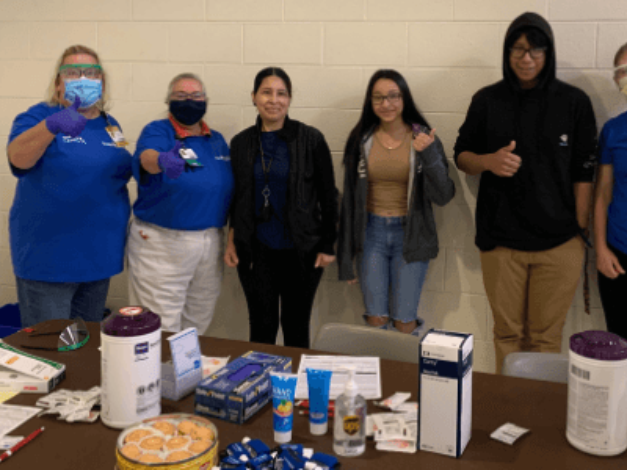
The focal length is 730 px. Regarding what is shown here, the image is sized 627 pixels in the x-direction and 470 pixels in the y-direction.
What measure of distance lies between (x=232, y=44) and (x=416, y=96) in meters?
1.04

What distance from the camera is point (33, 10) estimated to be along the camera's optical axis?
4.24 m

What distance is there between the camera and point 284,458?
1.51 metres

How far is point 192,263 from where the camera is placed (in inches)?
136

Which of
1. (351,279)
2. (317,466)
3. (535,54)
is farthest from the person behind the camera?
(351,279)

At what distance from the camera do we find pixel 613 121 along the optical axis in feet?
10.3

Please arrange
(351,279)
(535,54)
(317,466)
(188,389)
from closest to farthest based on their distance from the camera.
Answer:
(317,466), (188,389), (535,54), (351,279)

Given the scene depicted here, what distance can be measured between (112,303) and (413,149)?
2037mm

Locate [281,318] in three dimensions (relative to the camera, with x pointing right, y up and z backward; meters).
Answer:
(-0.16, -0.42, -3.64)

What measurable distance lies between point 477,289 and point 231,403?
7.18ft

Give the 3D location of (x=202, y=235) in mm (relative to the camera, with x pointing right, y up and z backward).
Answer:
(-518, -4, -3468)

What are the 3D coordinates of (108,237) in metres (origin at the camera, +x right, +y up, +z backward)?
(-0.89, -0.01, -3.24)

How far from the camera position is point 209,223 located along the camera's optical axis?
11.3 ft

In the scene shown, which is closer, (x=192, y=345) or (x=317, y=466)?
(x=317, y=466)

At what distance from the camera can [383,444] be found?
162 centimetres

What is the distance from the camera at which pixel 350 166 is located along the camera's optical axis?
3525 millimetres

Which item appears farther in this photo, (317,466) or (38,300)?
(38,300)

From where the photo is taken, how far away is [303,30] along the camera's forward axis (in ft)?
12.4

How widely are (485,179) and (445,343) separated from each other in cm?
190

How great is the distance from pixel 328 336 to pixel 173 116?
145 cm

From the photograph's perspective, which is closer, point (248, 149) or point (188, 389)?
point (188, 389)

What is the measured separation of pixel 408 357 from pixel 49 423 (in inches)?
44.1

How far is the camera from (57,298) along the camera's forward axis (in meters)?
3.21
